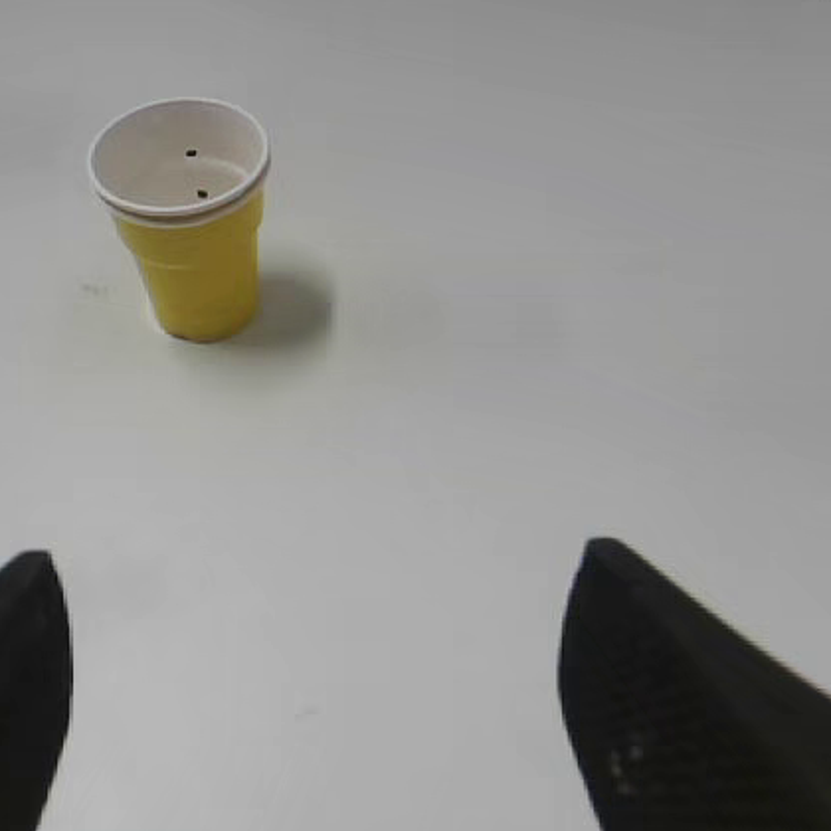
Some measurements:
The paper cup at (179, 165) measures 0.057 m across.
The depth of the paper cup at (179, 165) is 0.413 m.
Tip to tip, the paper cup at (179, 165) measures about 0.097 m.
